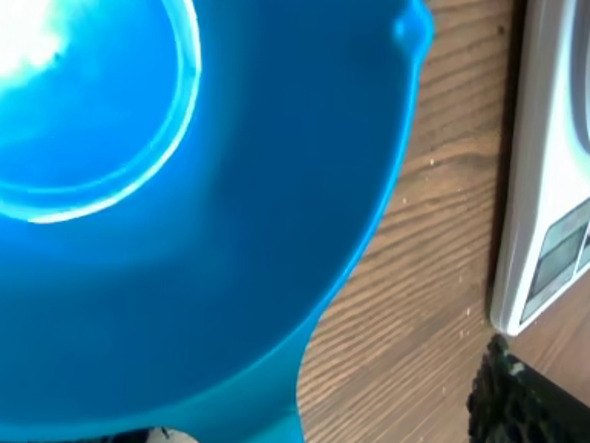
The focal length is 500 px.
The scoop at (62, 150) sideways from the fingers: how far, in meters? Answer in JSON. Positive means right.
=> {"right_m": -0.05}
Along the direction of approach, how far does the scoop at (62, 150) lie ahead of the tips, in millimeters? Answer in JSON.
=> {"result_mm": 14}
